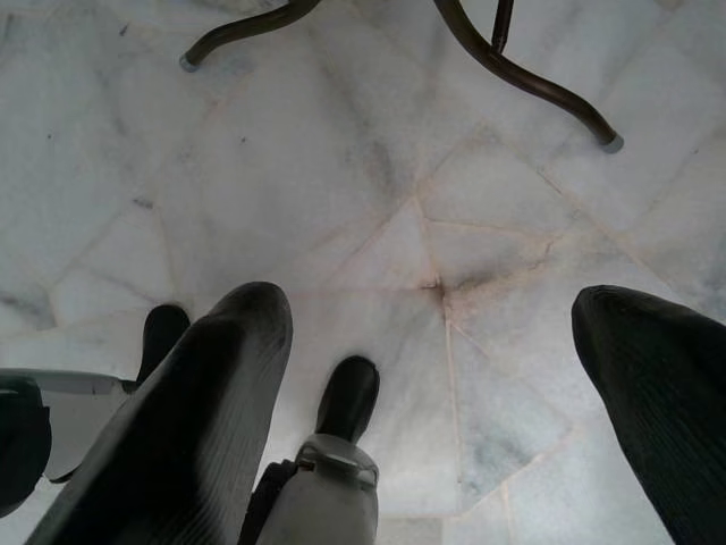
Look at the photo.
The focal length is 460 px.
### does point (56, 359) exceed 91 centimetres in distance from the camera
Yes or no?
no

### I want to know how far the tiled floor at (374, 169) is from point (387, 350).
Measured point to point, the tiled floor at (374, 169) and point (387, 350) are 26.3 centimetres apart.

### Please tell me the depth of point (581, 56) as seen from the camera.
Point (581, 56) appears at a camera distance of 66.4 centimetres.

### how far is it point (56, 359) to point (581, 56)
The estimated distance from point (581, 56) to point (56, 359) is 90.0 centimetres.

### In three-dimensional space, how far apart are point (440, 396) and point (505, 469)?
The distance separating point (440, 396) and point (505, 469) is roughly 13.0 centimetres.

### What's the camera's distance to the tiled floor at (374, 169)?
Relative to the camera, the tiled floor at (374, 169) sits at a depth of 67.2 centimetres.

